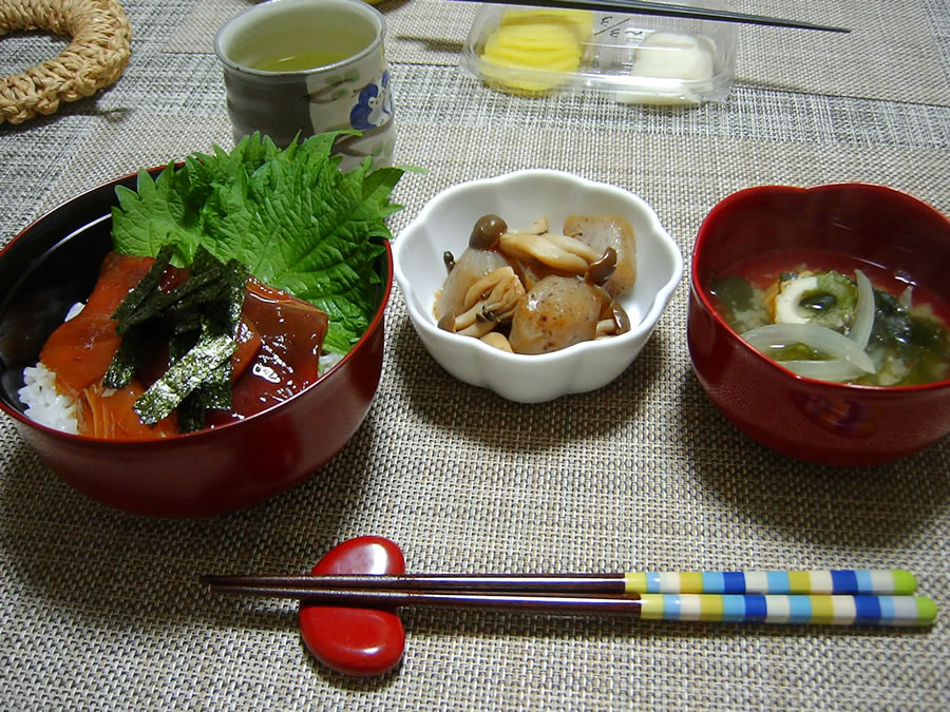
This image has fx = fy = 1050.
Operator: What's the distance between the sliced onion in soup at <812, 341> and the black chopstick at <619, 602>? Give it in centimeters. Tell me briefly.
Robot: Straight line: 11.7 cm.
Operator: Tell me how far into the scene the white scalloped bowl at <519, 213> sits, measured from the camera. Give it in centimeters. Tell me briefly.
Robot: About 45.2 cm from the camera.
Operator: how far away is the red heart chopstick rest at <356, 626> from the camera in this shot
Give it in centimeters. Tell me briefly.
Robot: Looks like 33.6 cm.
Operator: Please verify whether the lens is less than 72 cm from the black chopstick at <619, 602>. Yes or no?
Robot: Yes
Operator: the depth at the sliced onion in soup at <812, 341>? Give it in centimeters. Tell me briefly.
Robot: Roughly 37.2 cm from the viewpoint.
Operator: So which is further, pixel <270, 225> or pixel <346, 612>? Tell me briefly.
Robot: It's pixel <270, 225>.
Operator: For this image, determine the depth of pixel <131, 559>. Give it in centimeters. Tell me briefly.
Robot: Looks like 36.2 cm.
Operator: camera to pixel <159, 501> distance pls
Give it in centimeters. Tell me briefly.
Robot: The camera is 34.1 cm from pixel <159, 501>.
